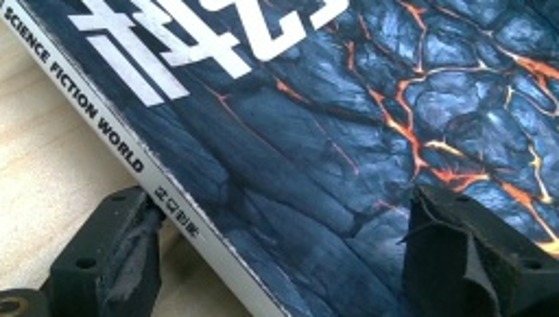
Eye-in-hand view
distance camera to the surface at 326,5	0.126 m
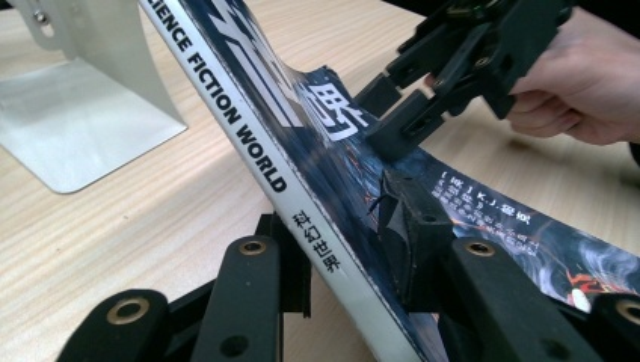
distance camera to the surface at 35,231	0.161 m
